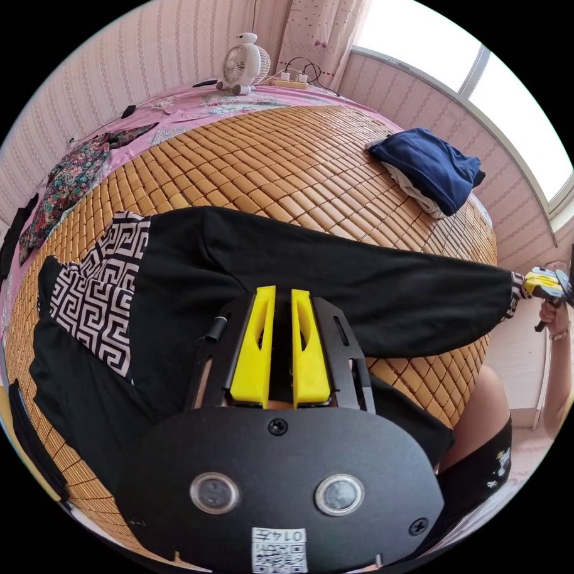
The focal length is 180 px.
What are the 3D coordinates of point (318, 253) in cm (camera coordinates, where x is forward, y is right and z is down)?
(23.1, 4.1, -4.5)

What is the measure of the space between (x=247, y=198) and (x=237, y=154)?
0.488 feet

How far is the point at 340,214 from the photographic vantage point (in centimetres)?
27.4

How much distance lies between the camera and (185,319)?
182 millimetres

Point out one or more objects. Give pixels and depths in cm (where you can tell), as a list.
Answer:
- black-and-white patterned panel [93, 295]
- black long sleeve shirt [233, 264]: 21.1 cm
- floral garment [68, 174]
- small fan [242, 61]
- bamboo mat [264, 164]: 29.9 cm

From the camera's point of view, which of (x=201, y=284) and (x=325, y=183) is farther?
(x=325, y=183)

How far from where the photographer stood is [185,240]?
0.21 meters

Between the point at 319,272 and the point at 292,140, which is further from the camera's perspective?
the point at 292,140

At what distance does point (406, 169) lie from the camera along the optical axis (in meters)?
0.30

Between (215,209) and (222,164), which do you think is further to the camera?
(222,164)

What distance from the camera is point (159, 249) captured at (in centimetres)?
20.4

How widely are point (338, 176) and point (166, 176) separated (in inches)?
13.67

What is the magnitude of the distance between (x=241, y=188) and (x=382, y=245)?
25.3 centimetres

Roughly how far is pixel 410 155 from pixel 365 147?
13.7 centimetres

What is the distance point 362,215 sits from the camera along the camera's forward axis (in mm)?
281

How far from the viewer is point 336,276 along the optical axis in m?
0.22

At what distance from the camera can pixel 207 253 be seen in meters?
0.21

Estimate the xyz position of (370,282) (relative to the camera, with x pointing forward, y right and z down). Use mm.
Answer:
(224, 112, -6)
